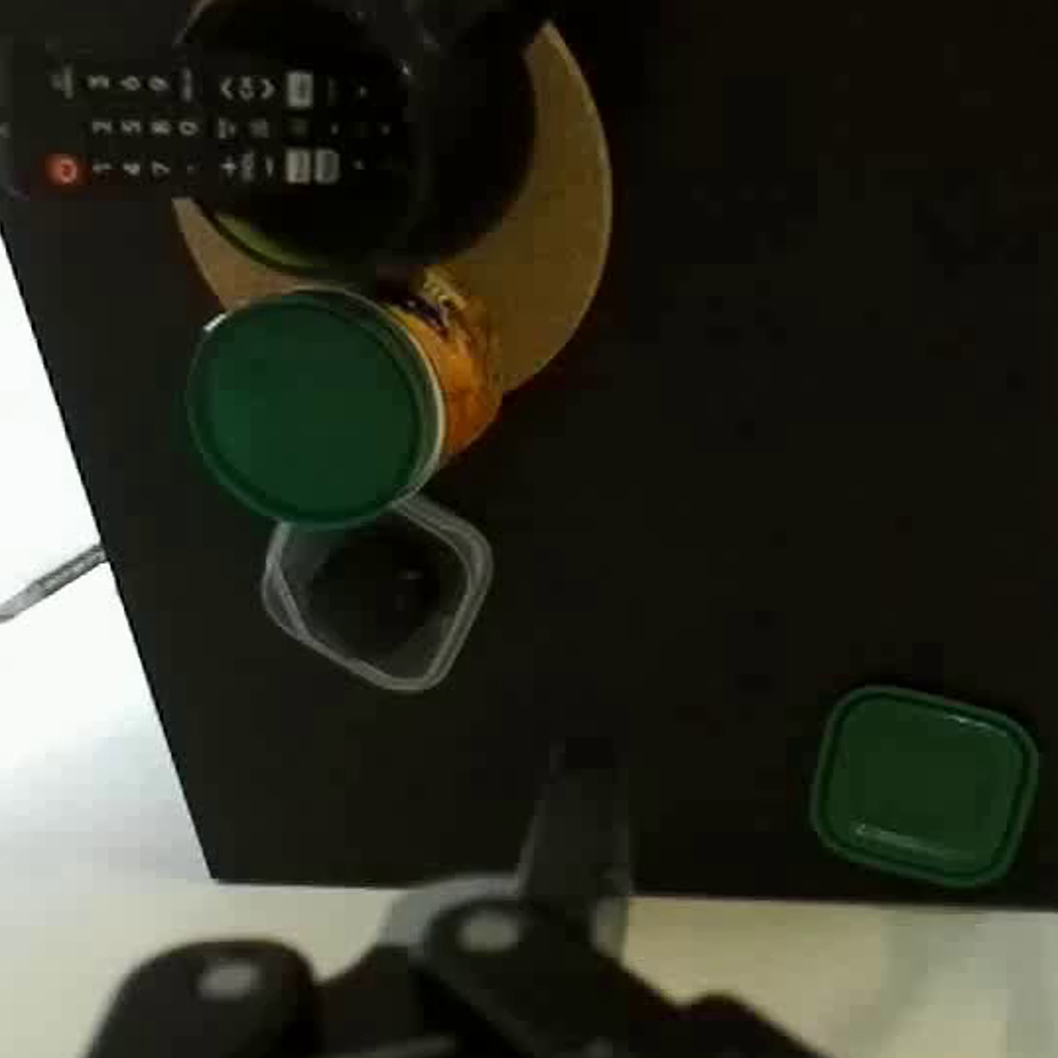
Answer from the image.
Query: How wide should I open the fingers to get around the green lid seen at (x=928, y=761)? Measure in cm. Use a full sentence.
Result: The green lid seen at (x=928, y=761) measures 9.1cm across.
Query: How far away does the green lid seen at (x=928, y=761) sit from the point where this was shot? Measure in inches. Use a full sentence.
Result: The range from the camera to the green lid seen at (x=928, y=761) is 24.4in.
